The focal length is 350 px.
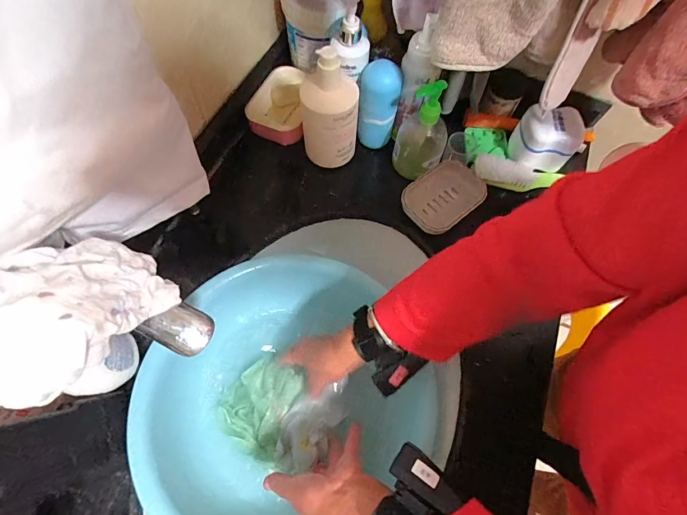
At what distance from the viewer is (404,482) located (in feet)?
1.06

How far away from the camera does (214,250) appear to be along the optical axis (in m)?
0.49

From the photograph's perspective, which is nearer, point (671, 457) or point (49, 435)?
point (671, 457)

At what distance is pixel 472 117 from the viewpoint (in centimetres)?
54.5

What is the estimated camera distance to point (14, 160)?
0.758 feet

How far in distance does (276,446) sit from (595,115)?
2.237 feet

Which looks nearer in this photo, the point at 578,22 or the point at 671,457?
the point at 671,457

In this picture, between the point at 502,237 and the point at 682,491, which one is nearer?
the point at 682,491

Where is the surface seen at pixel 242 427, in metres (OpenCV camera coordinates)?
(-0.136, 0.228, 0.485)

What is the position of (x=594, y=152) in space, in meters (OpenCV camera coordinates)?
(0.444, -0.186, 0.618)

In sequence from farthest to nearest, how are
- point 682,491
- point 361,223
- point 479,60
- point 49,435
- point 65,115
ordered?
point 361,223 → point 479,60 → point 49,435 → point 65,115 → point 682,491

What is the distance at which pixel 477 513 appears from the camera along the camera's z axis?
29.4 cm

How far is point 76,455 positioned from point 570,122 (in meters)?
0.69

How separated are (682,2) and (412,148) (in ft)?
0.96

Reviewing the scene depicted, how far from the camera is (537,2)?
312 mm

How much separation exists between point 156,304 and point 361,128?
0.36 m

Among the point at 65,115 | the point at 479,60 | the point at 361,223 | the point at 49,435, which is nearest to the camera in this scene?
the point at 65,115

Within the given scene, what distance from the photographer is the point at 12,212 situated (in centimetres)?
22.8

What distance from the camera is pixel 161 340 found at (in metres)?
0.33

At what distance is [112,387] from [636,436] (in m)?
0.47

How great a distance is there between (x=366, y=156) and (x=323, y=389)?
350mm

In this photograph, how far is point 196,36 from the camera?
1.448 feet

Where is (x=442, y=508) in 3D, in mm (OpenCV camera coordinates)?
(85, 212, 305)
